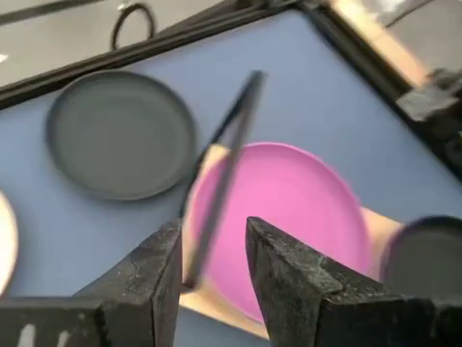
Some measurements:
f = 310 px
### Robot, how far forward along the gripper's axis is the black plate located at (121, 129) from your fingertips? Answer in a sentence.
That'd be 32.5 cm.

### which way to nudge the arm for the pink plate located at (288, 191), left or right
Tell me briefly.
Right, as far as I can tell.

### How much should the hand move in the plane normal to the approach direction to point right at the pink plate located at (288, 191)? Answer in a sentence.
In the end effector's frame, pointing the fingers straight at the pink plate located at (288, 191) calls for a shift of 10.8 cm to the right and 8.6 cm down.

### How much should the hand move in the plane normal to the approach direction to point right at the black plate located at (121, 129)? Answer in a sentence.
Go 10.1 cm to the left and 3.0 cm down.

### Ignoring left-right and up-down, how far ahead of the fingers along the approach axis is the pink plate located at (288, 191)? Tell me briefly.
24.3 cm or so.

